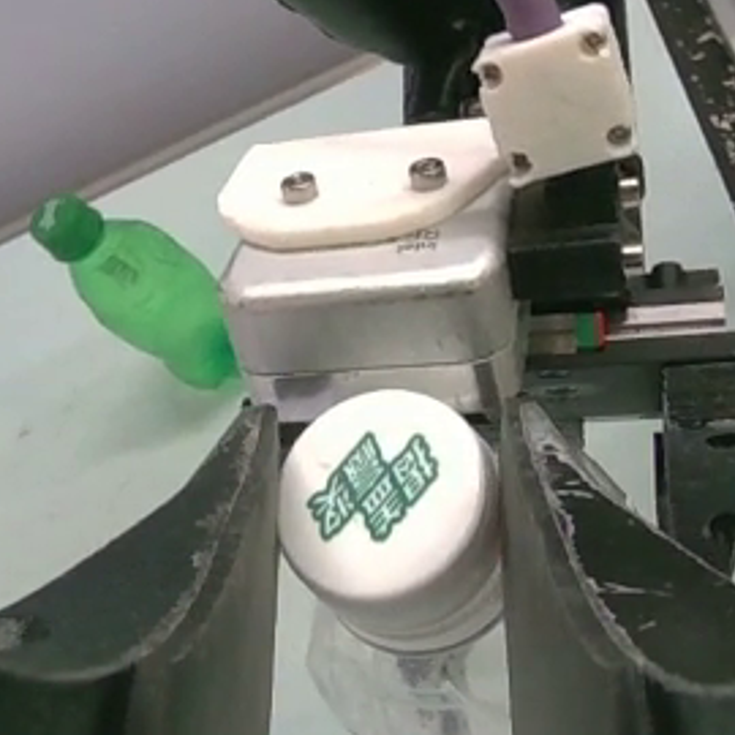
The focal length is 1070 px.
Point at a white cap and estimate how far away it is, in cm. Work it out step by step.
Location: (387, 521)
Endpoints: (384, 390), (393, 649)
Size in the image = √((393 − 384)² + (649 − 390)²) = 259 px
Real size ≈ 3.4 cm
Distance from the camera = focal length × real size ÷ size in the image = 1070 × 3.4 ÷ 259 = 14.0 cm
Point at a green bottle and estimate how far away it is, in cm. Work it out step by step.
Location: (151, 295)
Endpoints: (110, 327), (175, 240)
Size in the image = √((175 − 110)² + (327 − 240)²) = 109 px
Real size ≈ 5.8 cm
Distance from the camera = focal length × real size ÷ size in the image = 1070 × 5.8 ÷ 109 = 56.9 cm
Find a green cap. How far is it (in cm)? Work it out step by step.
Location: (66, 227)
Endpoints: (44, 203), (92, 251)
Size in the image = √((92 − 44)² + (251 − 203)²) = 68 px
Real size ≈ 3.2 cm
Distance from the camera = focal length × real size ÷ size in the image = 1070 × 3.2 ÷ 68 = 50.4 cm
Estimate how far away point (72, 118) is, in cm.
80.0
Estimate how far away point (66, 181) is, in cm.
84.9
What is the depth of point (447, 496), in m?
0.133
